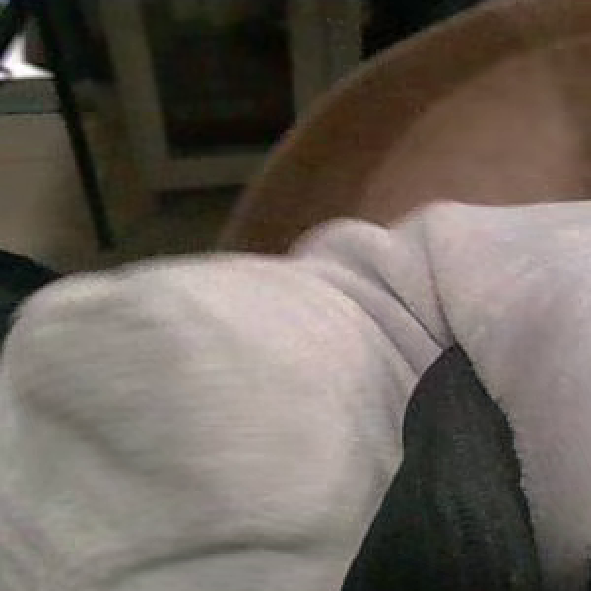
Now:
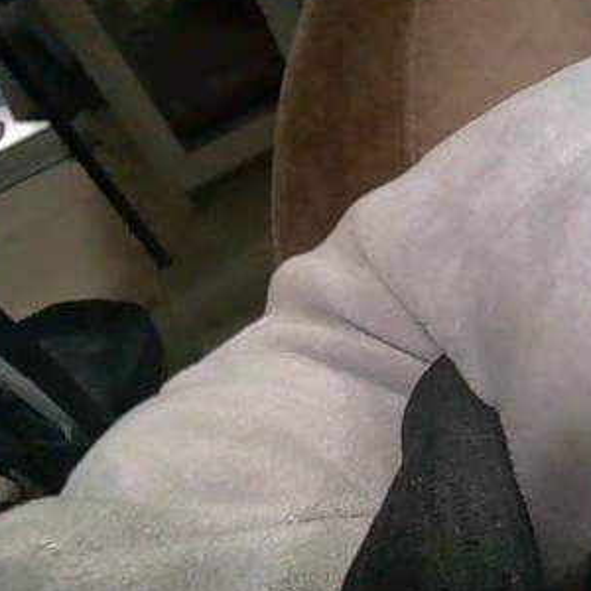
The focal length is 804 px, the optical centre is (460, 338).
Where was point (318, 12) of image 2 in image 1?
[312, 126]
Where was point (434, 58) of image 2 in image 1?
[388, 203]
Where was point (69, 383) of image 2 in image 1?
out of view
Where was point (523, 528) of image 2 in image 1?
on the gripper
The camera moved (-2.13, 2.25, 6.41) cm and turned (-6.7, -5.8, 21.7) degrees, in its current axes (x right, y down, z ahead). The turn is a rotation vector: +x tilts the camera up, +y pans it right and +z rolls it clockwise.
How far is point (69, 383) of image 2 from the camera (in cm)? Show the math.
In image 1: out of view, so can't triangulate
Estimated depth ≈ 88.6 cm
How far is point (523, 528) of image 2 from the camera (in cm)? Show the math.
In image 1: it moves with the camera, so can't triangulate
Estimated depth ≈ 6.5 cm
